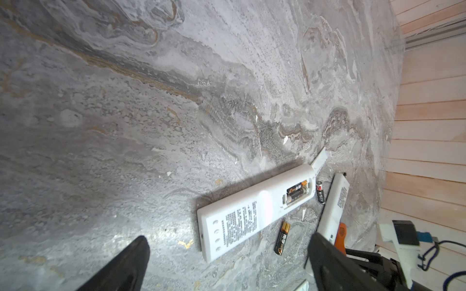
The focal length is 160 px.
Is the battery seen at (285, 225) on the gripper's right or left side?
right
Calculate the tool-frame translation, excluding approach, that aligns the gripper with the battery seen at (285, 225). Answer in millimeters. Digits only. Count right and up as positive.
86, -111
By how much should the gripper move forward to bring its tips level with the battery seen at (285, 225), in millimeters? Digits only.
105
